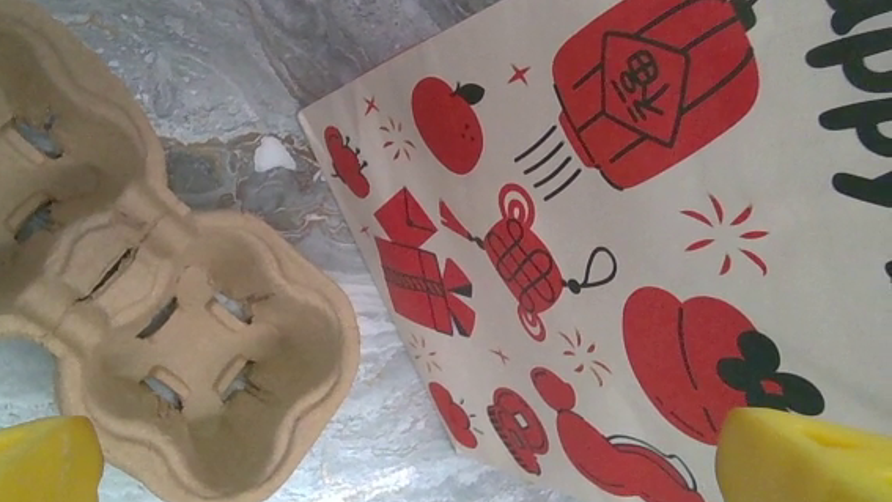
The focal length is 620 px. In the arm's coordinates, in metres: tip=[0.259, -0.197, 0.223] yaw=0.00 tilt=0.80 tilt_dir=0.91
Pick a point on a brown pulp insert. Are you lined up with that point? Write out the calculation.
Brown pulp insert: pixel (197, 339)
Spot straight below the gripper: (151, 360)
Gap right in the image ≈ 0.019 m
Gap up in the image ≈ 0.009 m
Image right, in the arm's axes = (cos(yaw), sin(yaw)) = (cos(0.00), sin(0.00)) = (1.000, 0.000)
Image up, in the arm's axes = (-sin(yaw), cos(yaw)) = (0.000, 1.000)
Move = gap right × image right + gap up × image up = 0.019 × (1.000, 0.000) + 0.009 × (0.000, 1.000) = (0.019, 0.009) m
Target = tip + move = (0.259, -0.197) + (0.019, 0.009) = (0.278, -0.188) m
Length of the move = √(0.019² + 0.009²) = 0.021 m
Lined up (within 0.02 m)? 0.021 ≥ 0.02, so no
